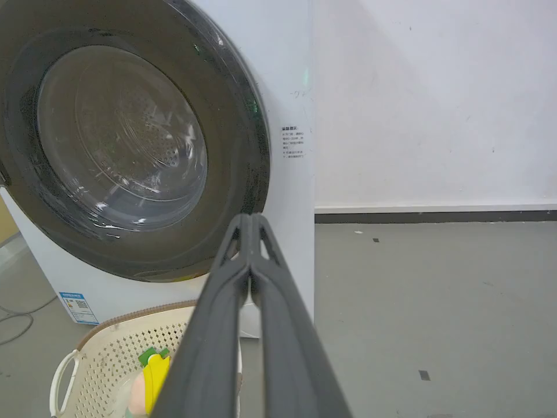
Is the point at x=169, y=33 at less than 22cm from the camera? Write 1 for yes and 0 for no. 0
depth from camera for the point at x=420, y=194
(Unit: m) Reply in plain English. From where the picture was taken, the point at x=420, y=194 is about 0.994m away.
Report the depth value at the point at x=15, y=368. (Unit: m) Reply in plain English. Seen from the camera, the point at x=15, y=368 lies at a depth of 0.604m.
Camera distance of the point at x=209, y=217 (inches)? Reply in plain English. The distance from the camera to the point at x=209, y=217 is 18.2in.
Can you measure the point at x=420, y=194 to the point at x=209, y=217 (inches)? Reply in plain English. Measured point to point, the point at x=420, y=194 and the point at x=209, y=217 are 31.1in apart.
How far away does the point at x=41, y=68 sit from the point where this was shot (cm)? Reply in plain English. In camera coordinates, the point at x=41, y=68 has a depth of 37.2cm.
